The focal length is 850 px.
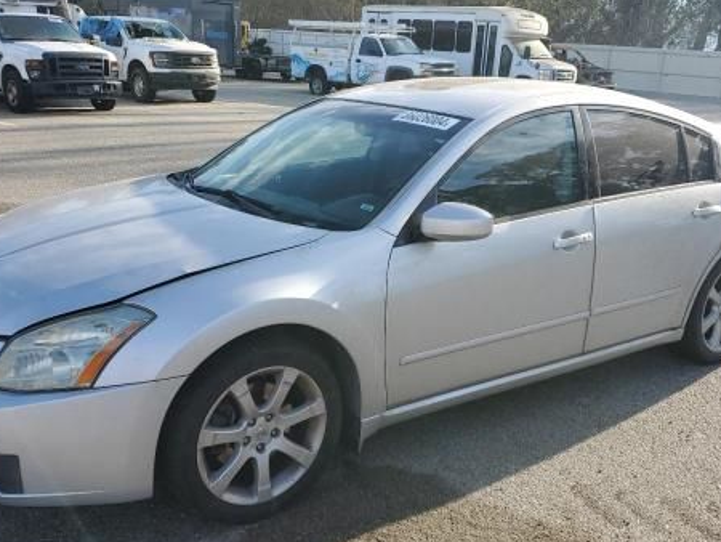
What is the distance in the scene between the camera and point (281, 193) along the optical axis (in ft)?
12.3

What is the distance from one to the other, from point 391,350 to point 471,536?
0.76 meters

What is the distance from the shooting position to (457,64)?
26.2 metres

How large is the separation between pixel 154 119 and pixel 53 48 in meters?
2.22

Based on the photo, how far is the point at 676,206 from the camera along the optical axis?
4.33 m

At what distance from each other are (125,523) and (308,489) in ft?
2.25

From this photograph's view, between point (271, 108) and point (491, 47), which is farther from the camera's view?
point (491, 47)

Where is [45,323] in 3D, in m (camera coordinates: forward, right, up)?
(2.78, -1.04, -0.17)

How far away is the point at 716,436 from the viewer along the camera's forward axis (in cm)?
401

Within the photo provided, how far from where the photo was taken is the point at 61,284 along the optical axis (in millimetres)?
2951

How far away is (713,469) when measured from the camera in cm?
370

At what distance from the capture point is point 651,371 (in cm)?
476

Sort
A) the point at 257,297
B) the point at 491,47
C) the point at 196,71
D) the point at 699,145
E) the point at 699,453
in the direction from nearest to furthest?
the point at 257,297, the point at 699,453, the point at 699,145, the point at 196,71, the point at 491,47

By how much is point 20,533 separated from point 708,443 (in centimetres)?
300

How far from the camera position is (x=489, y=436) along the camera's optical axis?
3.89 meters

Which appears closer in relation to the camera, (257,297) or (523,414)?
(257,297)

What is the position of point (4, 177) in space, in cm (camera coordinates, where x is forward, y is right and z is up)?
(942, -394, 103)

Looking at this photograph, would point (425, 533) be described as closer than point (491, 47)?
Yes

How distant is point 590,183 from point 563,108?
15.0 inches

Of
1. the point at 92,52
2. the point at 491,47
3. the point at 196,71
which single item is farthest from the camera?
the point at 491,47

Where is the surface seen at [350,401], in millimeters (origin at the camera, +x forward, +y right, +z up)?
(3300, -41, -511)

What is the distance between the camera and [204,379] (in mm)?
2862

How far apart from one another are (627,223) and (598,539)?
159 cm
